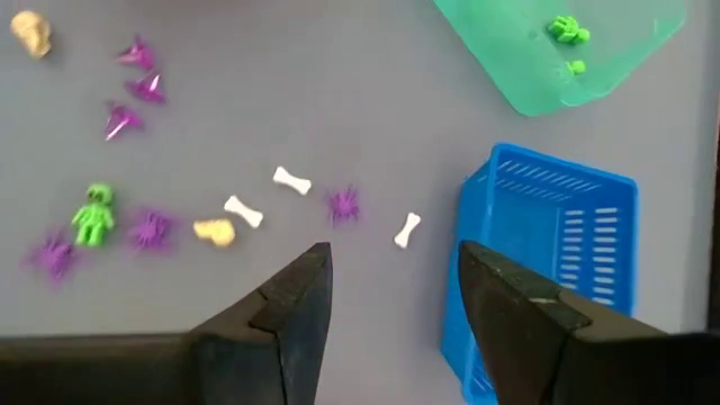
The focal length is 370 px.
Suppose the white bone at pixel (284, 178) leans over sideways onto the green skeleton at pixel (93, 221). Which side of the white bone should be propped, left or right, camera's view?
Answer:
left
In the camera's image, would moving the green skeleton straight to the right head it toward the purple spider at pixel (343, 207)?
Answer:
yes
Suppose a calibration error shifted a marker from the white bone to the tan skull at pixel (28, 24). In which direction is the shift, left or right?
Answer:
left
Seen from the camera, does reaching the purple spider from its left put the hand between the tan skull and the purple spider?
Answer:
yes
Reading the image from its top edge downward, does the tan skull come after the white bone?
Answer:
no
